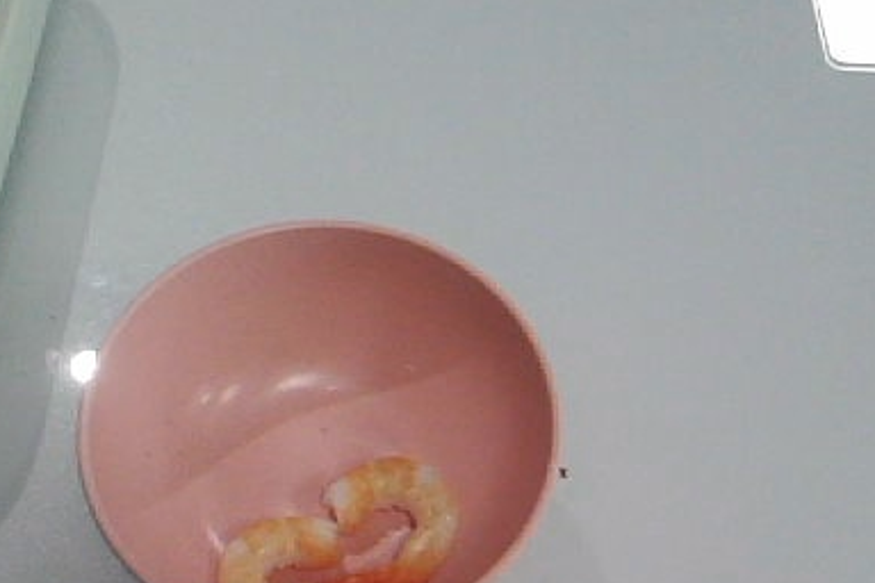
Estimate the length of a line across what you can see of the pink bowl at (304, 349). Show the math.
Real span ≈ 13.2 cm
Edges: (78, 437), (557, 437)
Span in pixels = 557 - 78 = 479 px
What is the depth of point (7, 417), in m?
0.381
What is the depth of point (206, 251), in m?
0.339
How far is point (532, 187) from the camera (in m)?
0.427
